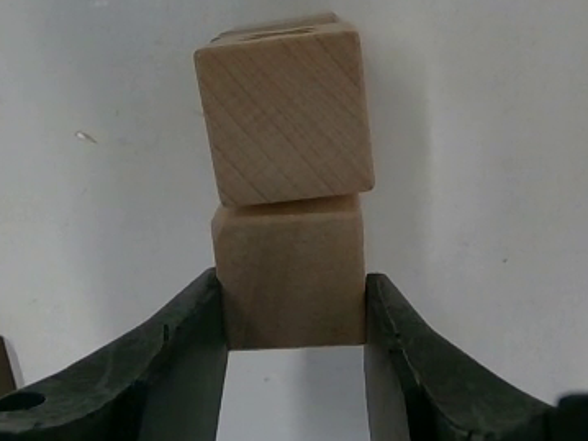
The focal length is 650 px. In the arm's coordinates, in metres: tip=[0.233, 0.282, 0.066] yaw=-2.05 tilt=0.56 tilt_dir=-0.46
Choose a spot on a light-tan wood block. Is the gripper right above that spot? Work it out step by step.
Light-tan wood block: at (282, 92)
Where the gripper would land: (296, 284)
Error right in the picture ≈ -0.001 m
Error up in the picture ≈ 0.047 m
Picture right, in the arm's axes = (cos(yaw), sin(yaw)) = (cos(-2.05), sin(-2.05)) = (-0.461, -0.887)
Picture up, in the arm's axes = (-sin(yaw), cos(yaw)) = (0.887, -0.461)
Move = error right · picture right + error up · picture up = -0.001 · (-0.461, -0.887) + 0.047 · (0.887, -0.461) = (0.042, -0.021) m
New position = tip + move = (0.233, 0.282) + (0.042, -0.021) = (0.275, 0.261) m
Length of the move = √(0.042² + (-0.021)²) = 0.047 m
Lined up (within 0.02 m)? 0.047 ≥ 0.02, so no
